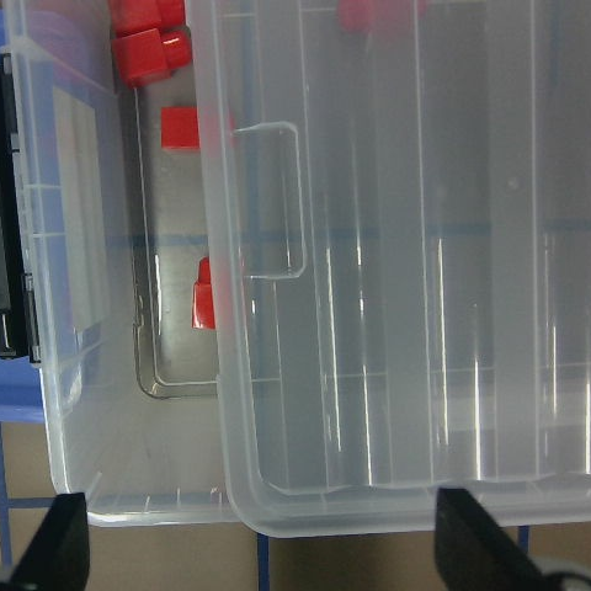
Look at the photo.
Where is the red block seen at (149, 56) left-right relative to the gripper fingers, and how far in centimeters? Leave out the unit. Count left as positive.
6.3
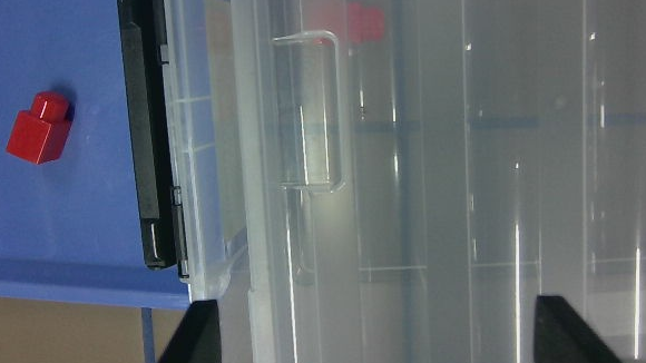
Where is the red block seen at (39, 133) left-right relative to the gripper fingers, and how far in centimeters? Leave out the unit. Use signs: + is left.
25.9
